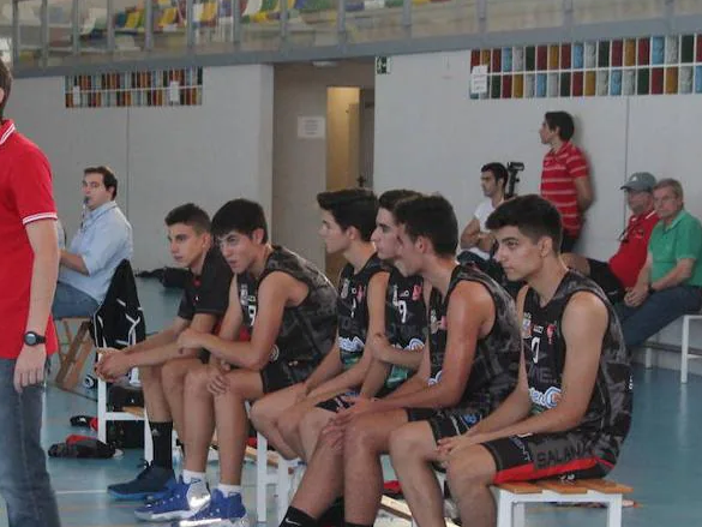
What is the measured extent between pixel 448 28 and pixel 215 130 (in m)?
4.89

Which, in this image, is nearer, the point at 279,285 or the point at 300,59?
the point at 279,285

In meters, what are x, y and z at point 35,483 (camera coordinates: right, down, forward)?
(-0.98, 0.68, 5.39)

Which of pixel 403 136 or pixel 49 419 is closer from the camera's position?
pixel 49 419

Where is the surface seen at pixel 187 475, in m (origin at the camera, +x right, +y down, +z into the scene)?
(-0.69, 0.89, 7.31)

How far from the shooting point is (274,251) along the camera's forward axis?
7.15 m

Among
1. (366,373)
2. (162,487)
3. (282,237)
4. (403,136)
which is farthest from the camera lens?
(282,237)

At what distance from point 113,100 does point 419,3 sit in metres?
7.49

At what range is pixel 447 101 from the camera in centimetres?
1506

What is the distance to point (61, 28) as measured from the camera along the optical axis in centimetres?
2303

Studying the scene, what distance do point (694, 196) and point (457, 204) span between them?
9.18 ft

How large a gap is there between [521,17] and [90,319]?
541 cm

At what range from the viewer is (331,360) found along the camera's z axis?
6.87 metres

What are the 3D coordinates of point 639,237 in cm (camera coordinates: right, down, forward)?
(205, -19, 1259)

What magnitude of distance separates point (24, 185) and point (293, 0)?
12459mm

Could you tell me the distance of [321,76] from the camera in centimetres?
1859

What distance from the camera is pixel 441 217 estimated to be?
621 centimetres

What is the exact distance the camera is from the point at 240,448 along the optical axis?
7.13 m

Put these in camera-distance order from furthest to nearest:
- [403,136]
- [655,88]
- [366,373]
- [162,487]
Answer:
[403,136] > [655,88] > [162,487] > [366,373]

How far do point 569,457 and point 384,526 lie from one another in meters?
1.91

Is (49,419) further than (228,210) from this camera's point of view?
Yes

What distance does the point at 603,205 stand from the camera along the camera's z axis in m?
13.4

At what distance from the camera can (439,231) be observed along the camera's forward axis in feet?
20.4
